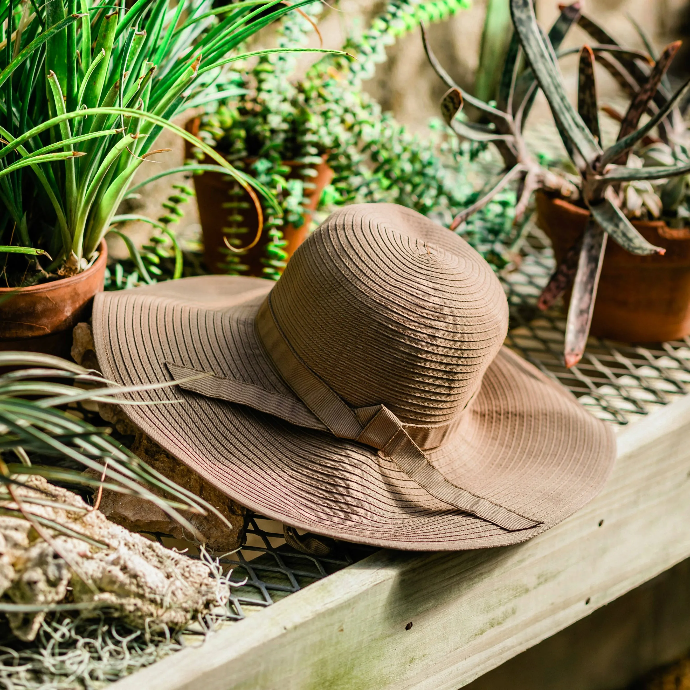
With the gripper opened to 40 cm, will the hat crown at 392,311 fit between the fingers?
yep

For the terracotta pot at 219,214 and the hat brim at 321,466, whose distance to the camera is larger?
I think the terracotta pot.

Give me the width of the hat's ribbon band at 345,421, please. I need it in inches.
roughly 1.1 in

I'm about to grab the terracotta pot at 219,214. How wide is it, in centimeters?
Roughly 11.6 cm.

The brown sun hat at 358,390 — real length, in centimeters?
39.7 cm.

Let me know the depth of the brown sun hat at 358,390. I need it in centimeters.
The brown sun hat at 358,390 sits about 80.8 cm away.

